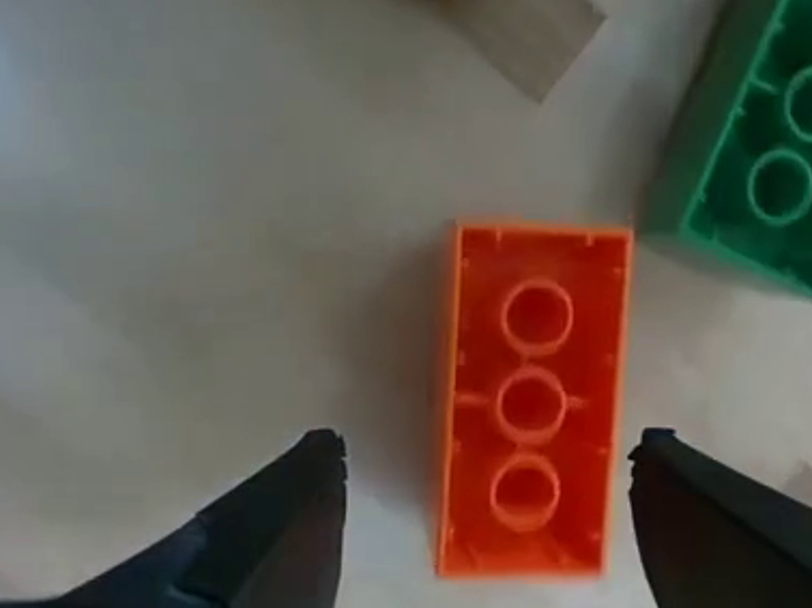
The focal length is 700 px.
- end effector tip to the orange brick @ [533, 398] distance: 2.0 centimetres
